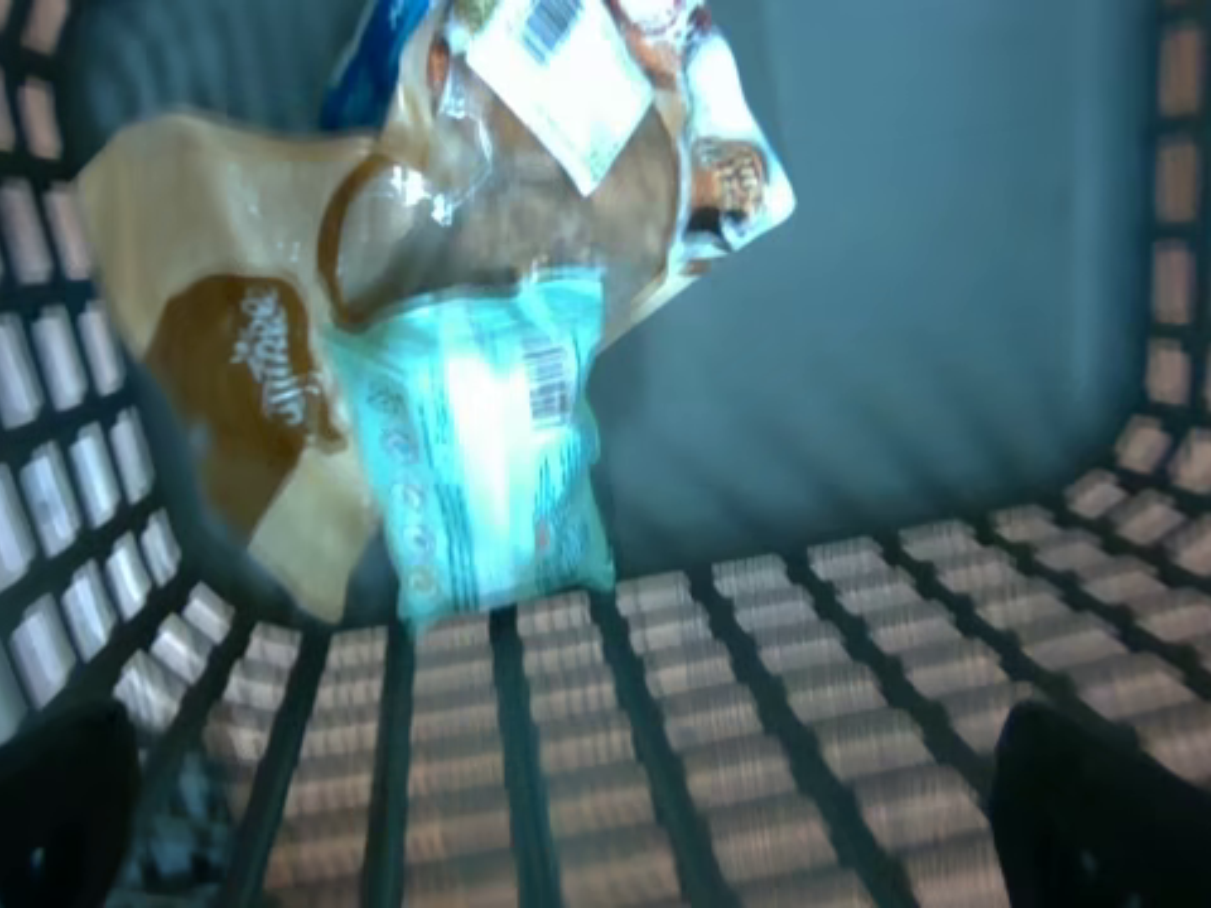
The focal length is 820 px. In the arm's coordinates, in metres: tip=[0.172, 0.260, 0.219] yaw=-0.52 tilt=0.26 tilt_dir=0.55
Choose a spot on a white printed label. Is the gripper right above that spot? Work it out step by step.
White printed label: pixel (526, 51)
Where the gripper would land: (480, 415)
Error right in the image ≈ 0.012 m
Error up in the image ≈ 0.113 m
Image right, in the arm's axes = (cos(yaw), sin(yaw)) = (cos(-0.52), sin(-0.52)) = (0.868, -0.497)
Image up, in the arm's axes = (-sin(yaw), cos(yaw)) = (0.497, 0.868)
Move = error right × image right + error up × image up = 0.012 × (0.868, -0.497) + 0.113 × (0.497, 0.868) = (0.067, 0.092) m
New position = tip + move = (0.172, 0.260) + (0.067, 0.092) = (0.239, 0.352) m
Length of the move = √(0.067² + 0.092²) = 0.114 m
Lined up (within 0.02 m)? 0.114 ≥ 0.02, so no
